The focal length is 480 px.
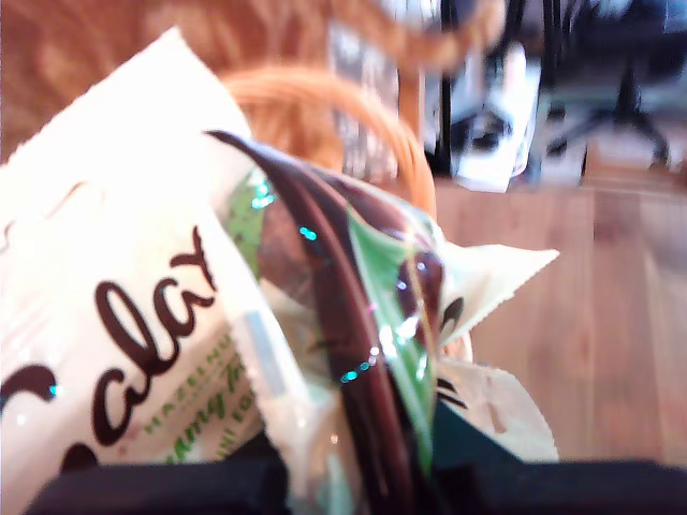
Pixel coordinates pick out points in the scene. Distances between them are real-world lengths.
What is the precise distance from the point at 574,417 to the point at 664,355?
100 mm

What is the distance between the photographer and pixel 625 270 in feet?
1.55

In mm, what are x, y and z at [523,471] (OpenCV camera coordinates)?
(20, 24, 56)

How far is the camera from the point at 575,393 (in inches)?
14.64

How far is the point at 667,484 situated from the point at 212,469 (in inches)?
2.01

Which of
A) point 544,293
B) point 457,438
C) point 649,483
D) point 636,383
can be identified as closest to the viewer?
point 649,483

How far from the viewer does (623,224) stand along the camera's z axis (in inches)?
20.79

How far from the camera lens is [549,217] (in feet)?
1.83

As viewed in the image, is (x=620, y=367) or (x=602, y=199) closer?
(x=620, y=367)

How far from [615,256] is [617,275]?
30mm

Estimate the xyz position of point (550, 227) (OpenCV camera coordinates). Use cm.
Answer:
(22.2, -4.0, 54.3)

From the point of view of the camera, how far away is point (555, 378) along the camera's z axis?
0.39 m

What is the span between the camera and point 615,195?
576 millimetres

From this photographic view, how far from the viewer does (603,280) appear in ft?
1.52

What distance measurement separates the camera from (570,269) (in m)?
0.48

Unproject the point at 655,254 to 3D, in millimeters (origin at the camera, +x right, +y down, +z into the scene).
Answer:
(301, -9, 483)

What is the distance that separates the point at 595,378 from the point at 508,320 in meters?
0.09

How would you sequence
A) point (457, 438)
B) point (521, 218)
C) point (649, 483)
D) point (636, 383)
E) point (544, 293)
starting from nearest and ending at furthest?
point (649, 483)
point (457, 438)
point (636, 383)
point (544, 293)
point (521, 218)

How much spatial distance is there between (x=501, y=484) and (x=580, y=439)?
0.34 m

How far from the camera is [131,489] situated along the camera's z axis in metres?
0.06

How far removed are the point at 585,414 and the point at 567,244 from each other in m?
0.21

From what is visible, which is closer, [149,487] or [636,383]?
[149,487]

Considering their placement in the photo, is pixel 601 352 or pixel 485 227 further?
pixel 485 227
